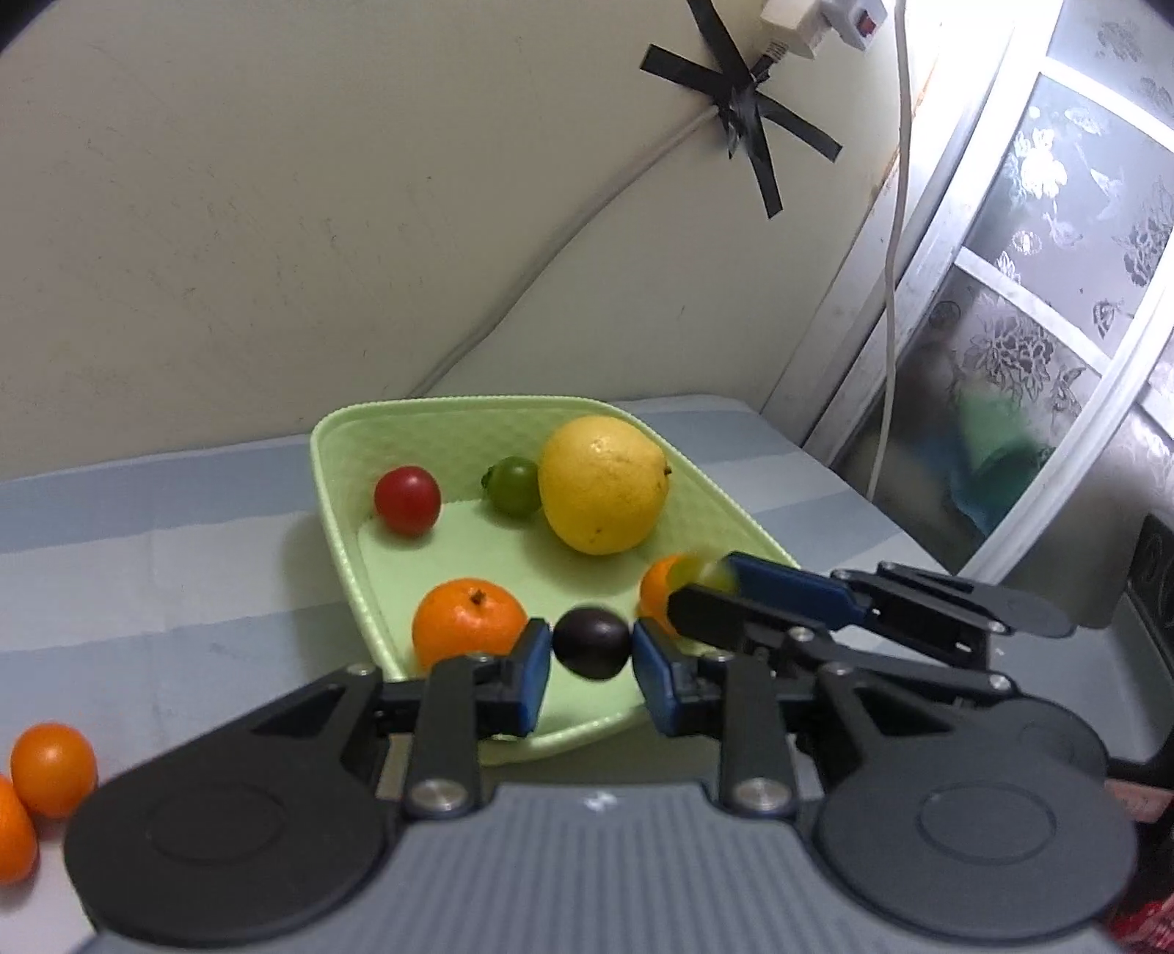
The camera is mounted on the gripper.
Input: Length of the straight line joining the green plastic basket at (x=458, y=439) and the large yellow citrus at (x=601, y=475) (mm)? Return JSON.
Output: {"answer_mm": 78}
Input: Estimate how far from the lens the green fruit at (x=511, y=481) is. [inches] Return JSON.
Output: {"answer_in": 10.4}
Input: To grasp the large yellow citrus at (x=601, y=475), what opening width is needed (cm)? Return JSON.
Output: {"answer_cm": 5.9}
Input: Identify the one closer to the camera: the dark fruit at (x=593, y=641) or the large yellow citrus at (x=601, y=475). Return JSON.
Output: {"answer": "dark fruit"}
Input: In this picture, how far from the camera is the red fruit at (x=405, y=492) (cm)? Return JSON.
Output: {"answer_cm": 22.8}
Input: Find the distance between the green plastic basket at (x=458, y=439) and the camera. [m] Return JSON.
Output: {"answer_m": 0.262}
